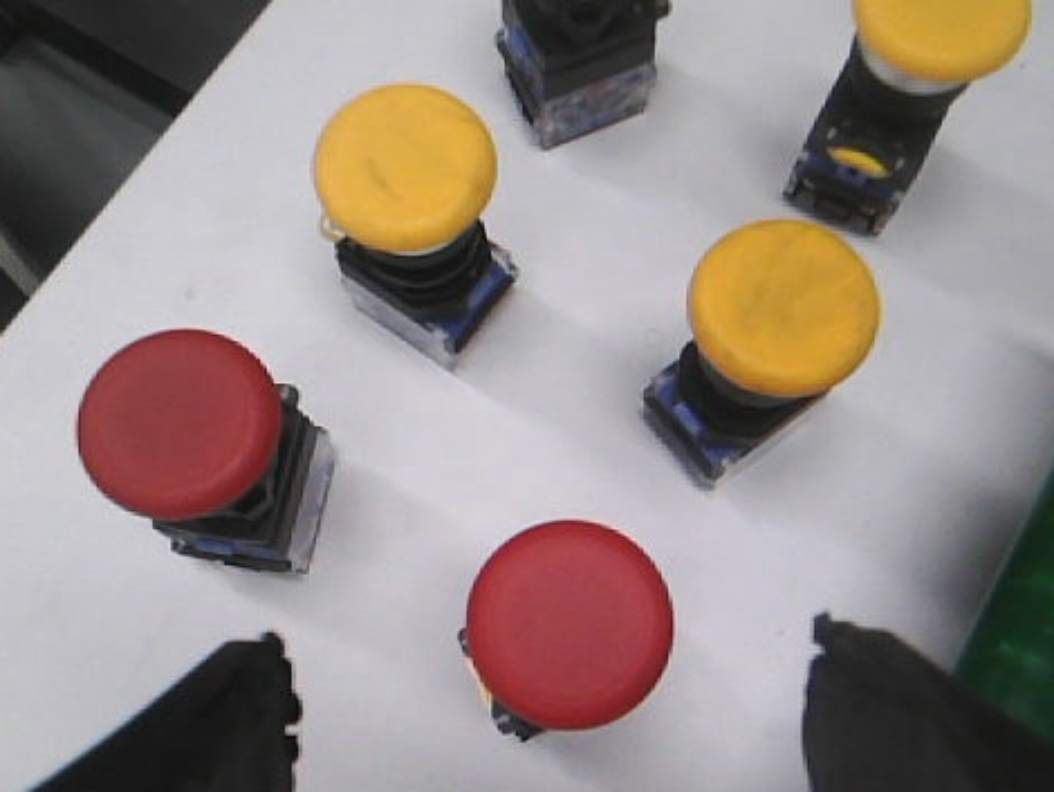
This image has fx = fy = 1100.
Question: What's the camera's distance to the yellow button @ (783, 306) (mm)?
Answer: 219 mm

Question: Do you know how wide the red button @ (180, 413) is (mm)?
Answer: 38 mm

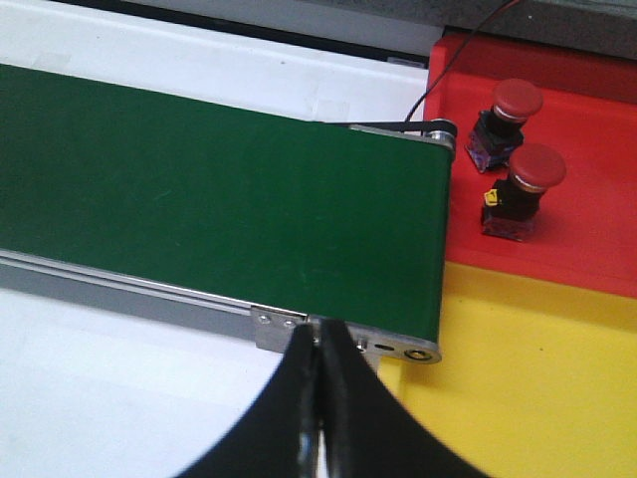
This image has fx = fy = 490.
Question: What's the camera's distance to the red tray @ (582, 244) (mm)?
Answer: 398 mm

